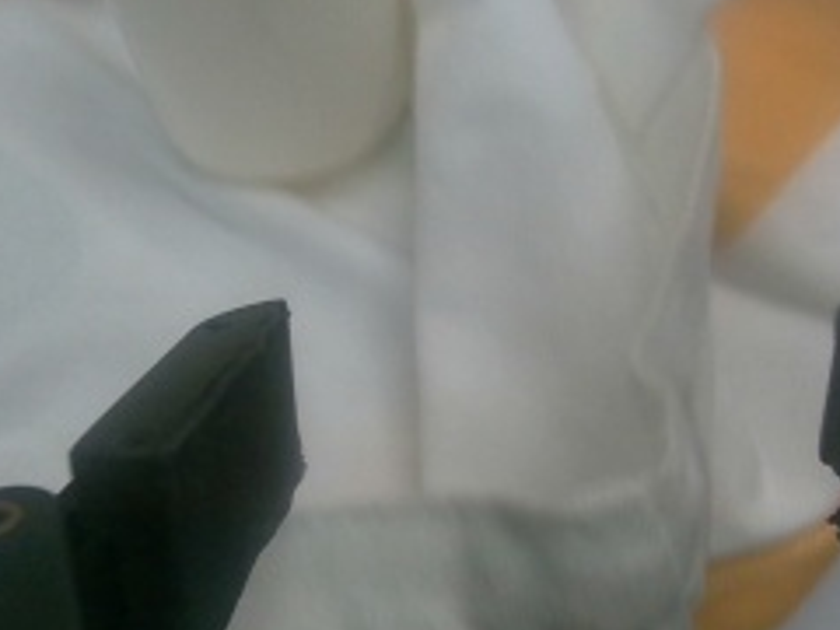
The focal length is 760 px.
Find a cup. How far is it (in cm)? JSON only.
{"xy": [250, 26], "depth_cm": 15.8}
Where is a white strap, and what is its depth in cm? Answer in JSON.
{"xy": [537, 288], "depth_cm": 14.0}
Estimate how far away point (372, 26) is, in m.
0.17
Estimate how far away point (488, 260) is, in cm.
14.4
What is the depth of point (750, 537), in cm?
13.4
